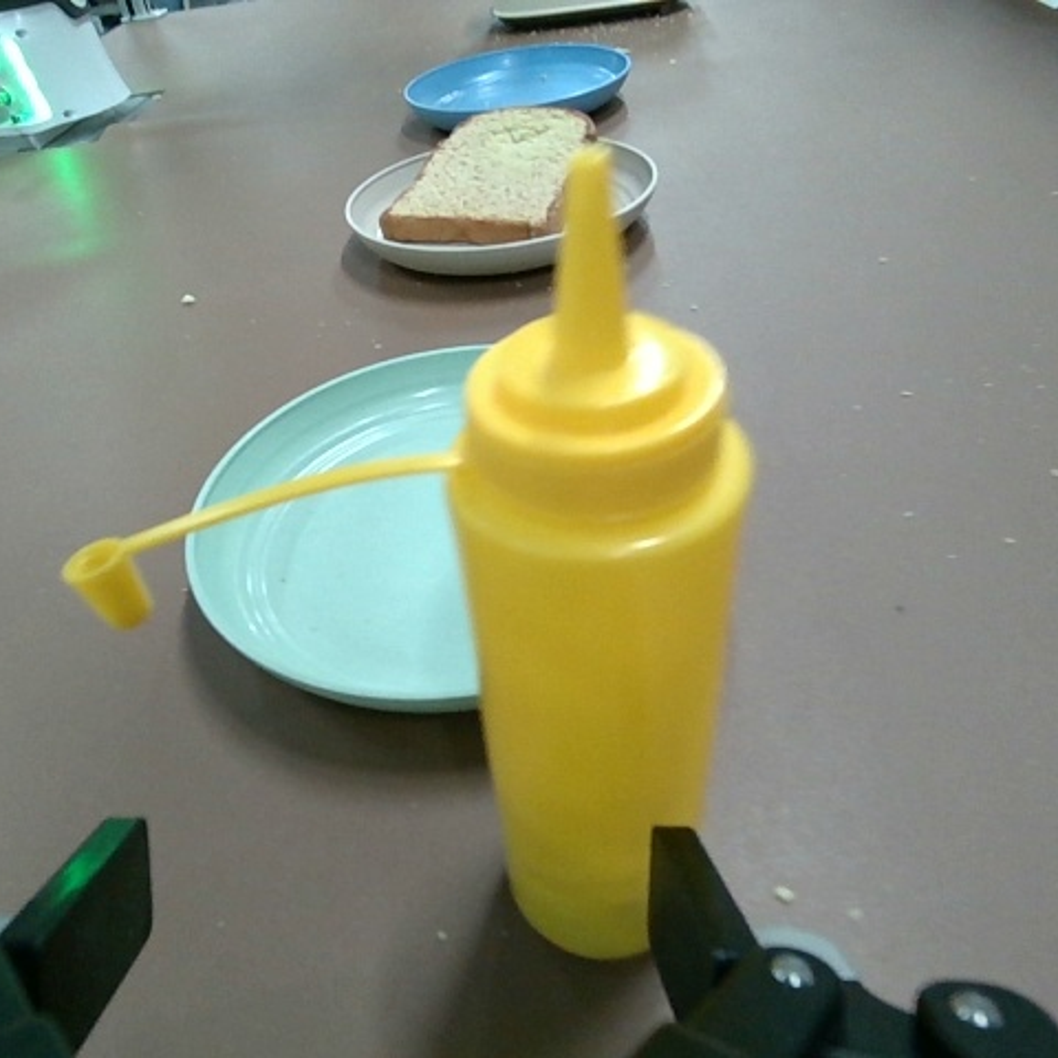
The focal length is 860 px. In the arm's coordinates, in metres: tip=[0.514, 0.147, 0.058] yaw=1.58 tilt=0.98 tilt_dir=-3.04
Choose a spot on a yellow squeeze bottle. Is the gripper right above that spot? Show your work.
Yellow squeeze bottle: pixel (602, 640)
Going straight down, the gripper lands at: (457, 978)
Offset right in the picture ≈ 0.040 m
Offset up in the picture ≈ 0.001 m
Picture right, in the arm's axes = (cos(yaw), sin(yaw)) = (cos(1.58), sin(1.58)) = (-0.009, 1.000)
Picture up, in the arm's axes = (-sin(yaw), cos(yaw)) = (-1.000, -0.009)
Move = offset right * picture right + offset up * picture up = 0.040 * (-0.009, 1.000) + 0.001 * (-1.000, -0.009) = (-0.001, 0.040) m
New position = tip + move = (0.514, 0.147) + (-0.001, 0.040) = (0.513, 0.187) m
Distance to move = sqrt((-0.001)^2 + 0.040^2) = 0.040 m
Lined up (within 0.02 m)? 0.040 >= 0.02, so no
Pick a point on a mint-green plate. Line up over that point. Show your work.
Mint-green plate: pixel (316, 583)
Going straight down, the gripper lands at: (457, 978)
Offset right in the picture ≈ -0.049 m
Offset up in the picture ≈ 0.137 m
Picture right, in the arm's axes = (cos(yaw), sin(yaw)) = (cos(1.58), sin(1.58)) = (-0.009, 1.000)
Picture up, in the arm's axes = (-sin(yaw), cos(yaw)) = (-1.000, -0.009)
Move = offset right * picture right + offset up * picture up = -0.049 * (-0.009, 1.000) + 0.137 * (-1.000, -0.009) = (-0.137, -0.050) m
New position = tip + move = (0.514, 0.147) + (-0.137, -0.050) = (0.377, 0.097) m
Distance to move = sqrt((-0.137)^2 + (-0.050)^2) = 0.146 m
Lined up before moving (within 0.02 m)? 0.146 >= 0.02, so no
